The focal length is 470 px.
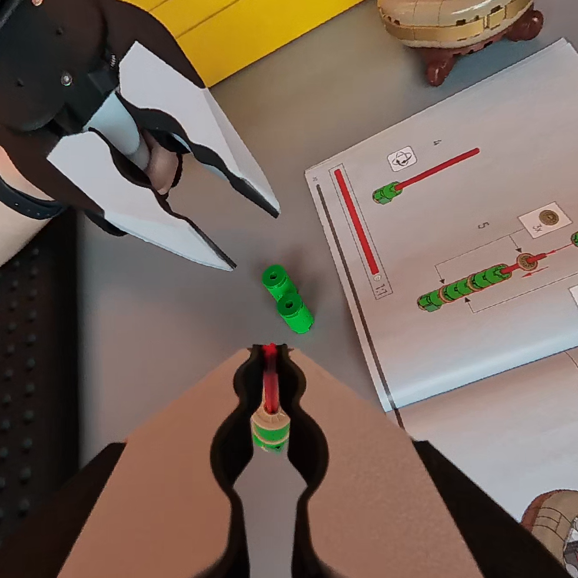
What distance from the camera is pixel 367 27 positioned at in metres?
0.427

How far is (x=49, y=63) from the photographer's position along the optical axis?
0.249m

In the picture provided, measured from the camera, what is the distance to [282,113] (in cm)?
41.5

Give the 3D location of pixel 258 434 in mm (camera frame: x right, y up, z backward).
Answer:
(-12, -55, -164)

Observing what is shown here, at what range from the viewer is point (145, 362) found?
1.092 feet

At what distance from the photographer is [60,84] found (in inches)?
9.69

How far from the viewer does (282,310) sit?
0.286 metres

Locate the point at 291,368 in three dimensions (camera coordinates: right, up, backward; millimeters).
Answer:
(0, -22, -119)

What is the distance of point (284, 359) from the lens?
125mm

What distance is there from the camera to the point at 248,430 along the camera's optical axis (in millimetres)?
101

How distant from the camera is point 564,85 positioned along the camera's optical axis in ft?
1.060
